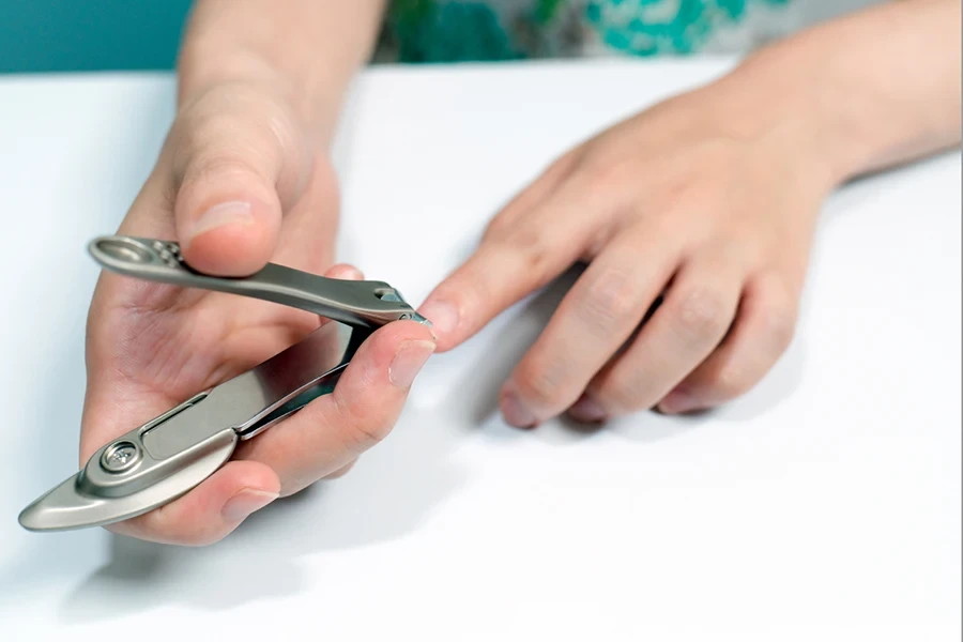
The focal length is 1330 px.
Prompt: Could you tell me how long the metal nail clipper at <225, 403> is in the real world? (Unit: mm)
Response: 90 millimeters

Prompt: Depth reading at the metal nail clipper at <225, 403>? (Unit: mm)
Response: 286 millimeters

